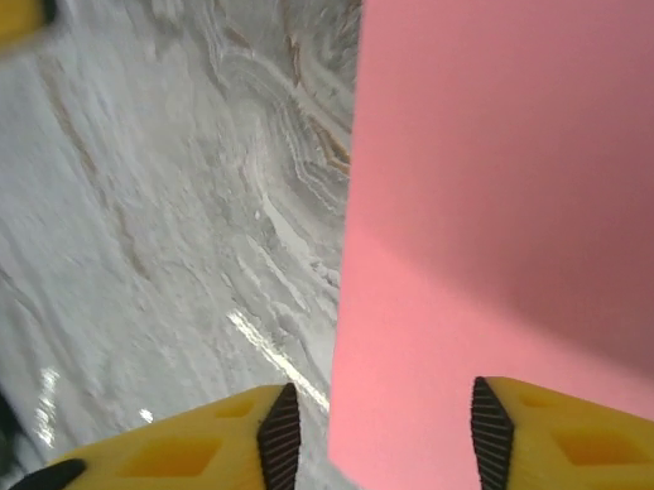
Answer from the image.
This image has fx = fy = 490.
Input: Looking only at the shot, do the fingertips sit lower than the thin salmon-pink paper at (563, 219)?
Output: Yes
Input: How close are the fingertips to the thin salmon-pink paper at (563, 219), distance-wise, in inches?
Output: Approx. 2.2 inches
